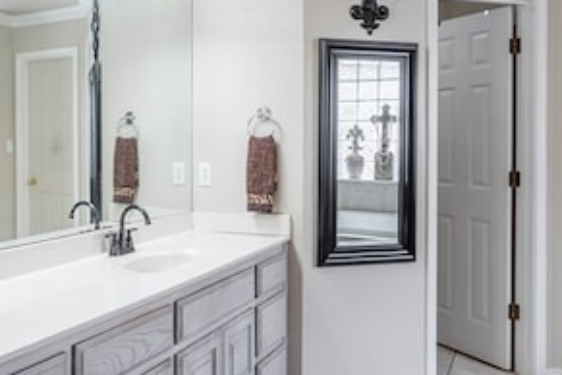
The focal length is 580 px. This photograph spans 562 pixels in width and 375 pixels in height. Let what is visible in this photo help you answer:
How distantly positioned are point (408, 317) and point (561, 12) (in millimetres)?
1811

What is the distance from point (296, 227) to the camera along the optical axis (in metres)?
2.91

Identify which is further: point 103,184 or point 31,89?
point 103,184

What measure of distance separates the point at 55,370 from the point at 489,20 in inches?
121

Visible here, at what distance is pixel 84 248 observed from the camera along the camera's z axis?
91.5 inches

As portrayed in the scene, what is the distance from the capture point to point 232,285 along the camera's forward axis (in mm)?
2376

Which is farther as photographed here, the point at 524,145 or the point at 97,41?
the point at 524,145

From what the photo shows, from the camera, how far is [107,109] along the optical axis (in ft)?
8.23

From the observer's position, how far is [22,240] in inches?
79.1

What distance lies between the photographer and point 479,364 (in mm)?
3707

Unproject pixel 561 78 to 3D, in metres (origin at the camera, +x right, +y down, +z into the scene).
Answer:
(1.46, -0.60, 3.37)

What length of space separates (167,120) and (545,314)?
2287 millimetres

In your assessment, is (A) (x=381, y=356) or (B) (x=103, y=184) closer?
(B) (x=103, y=184)

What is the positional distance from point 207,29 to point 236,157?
2.26 feet

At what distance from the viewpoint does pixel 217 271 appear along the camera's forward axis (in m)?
2.21

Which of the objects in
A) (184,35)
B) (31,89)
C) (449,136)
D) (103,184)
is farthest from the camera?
(449,136)

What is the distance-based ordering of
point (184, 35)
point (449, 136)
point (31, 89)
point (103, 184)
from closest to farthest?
point (31, 89) < point (103, 184) < point (184, 35) < point (449, 136)

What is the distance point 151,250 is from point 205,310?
537 mm

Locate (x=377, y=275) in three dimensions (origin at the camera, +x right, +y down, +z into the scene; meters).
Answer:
(0.45, 0.43, 3.05)

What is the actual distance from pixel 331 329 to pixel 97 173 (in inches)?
54.1

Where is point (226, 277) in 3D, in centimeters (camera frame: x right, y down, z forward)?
(-23, 35, 233)

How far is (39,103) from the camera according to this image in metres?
2.12

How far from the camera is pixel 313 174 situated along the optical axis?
2.89 meters
